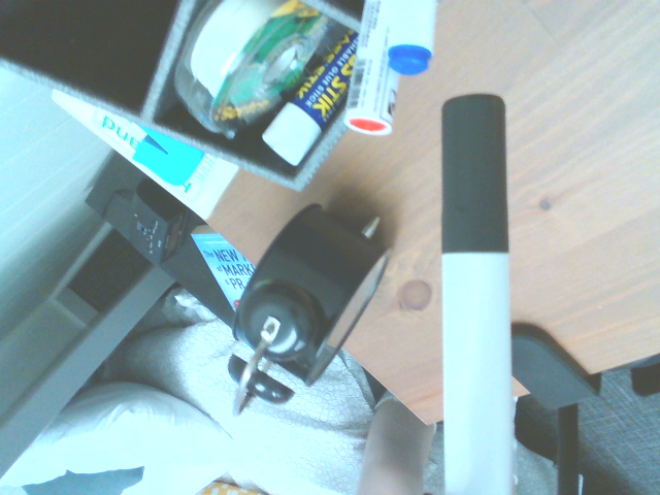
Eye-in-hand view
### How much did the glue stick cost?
I can't tell the glue stick's price from the photo.

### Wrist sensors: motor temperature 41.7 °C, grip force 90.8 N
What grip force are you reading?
90.8 N

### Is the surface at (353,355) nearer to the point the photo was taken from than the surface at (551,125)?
No

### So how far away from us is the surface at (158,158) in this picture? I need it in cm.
Around 39.6 centimetres

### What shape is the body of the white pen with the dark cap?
It is a long, straight cylinder.

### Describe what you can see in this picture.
A white marker with a dark cap is in the foreground above a wooden desk, with a small black clock-like object and a grey organizer holding tape, a glue stick and pens nearby, and bedding and a person's arm below.

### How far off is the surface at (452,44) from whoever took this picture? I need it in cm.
Around 29.5 centimetres

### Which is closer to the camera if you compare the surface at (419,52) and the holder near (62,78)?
The surface at (419,52)

